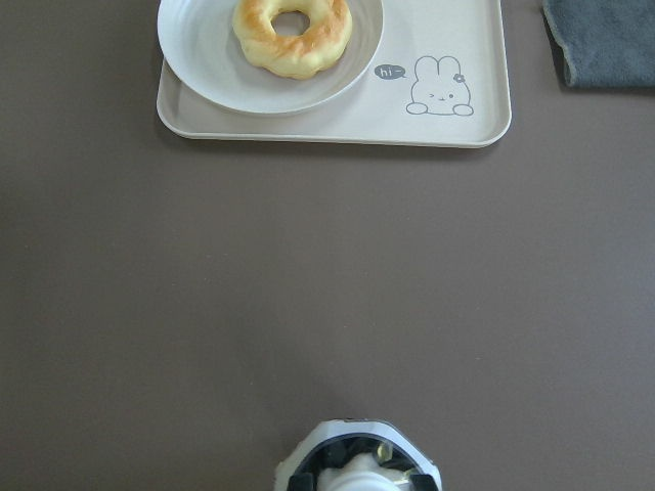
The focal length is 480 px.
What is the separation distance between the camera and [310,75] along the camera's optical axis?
0.42 m

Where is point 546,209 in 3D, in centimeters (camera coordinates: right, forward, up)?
(18.4, 40.1, 3.3)

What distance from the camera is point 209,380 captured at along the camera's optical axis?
0.35 m

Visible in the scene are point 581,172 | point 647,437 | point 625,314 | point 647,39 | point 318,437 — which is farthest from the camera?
point 647,39

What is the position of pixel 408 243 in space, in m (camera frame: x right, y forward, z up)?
(0.066, 0.390, 0.004)

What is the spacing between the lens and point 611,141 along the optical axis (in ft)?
1.38

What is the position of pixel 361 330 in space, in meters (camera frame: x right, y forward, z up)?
(0.026, 0.368, -0.064)

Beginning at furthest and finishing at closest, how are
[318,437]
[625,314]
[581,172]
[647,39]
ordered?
1. [647,39]
2. [581,172]
3. [625,314]
4. [318,437]

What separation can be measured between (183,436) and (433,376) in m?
0.19

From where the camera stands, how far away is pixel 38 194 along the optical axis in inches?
15.59

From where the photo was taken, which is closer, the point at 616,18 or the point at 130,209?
the point at 130,209

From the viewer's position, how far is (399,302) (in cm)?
37.5

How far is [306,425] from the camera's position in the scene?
1.139 feet

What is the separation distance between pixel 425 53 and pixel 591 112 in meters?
0.16

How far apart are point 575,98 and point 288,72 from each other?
262 millimetres

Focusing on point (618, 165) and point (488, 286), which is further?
point (618, 165)

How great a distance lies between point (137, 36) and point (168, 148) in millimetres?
124

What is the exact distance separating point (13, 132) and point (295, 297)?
11.29 inches

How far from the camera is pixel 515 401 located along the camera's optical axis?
0.35 metres

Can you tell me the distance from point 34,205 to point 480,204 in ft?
1.22

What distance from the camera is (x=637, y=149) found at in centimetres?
41.9

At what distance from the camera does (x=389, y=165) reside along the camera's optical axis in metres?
0.41

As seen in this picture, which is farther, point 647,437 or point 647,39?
point 647,39
